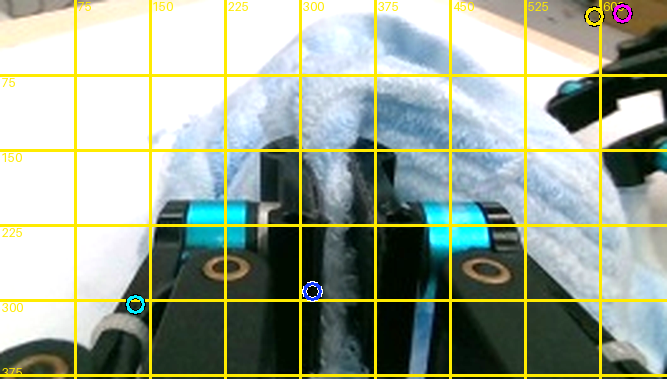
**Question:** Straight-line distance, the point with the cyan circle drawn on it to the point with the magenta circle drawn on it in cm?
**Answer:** 315.1 cm

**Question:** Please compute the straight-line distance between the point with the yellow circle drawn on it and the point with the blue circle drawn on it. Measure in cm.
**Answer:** 317.8 cm

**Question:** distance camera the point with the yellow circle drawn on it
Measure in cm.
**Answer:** 284.9 cm

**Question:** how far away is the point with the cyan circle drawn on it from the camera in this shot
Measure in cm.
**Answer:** 7.0 cm

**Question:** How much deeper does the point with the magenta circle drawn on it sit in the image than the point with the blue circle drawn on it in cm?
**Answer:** 267.1 cm

